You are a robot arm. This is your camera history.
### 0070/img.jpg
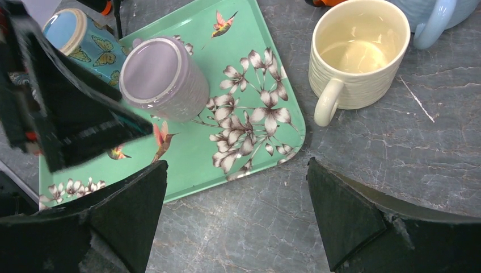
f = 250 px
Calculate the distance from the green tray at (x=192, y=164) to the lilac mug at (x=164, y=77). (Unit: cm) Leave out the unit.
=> 12.7
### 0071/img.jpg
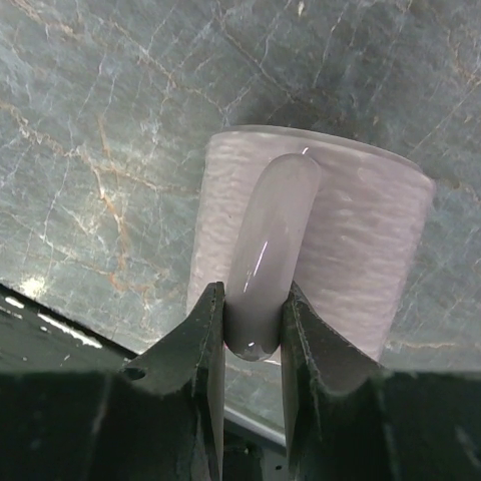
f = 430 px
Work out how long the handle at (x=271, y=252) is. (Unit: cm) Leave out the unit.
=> 6.2
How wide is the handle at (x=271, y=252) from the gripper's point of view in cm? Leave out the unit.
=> 1.8
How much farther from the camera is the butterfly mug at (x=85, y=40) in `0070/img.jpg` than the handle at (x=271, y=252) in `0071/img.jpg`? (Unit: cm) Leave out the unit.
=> 20.8
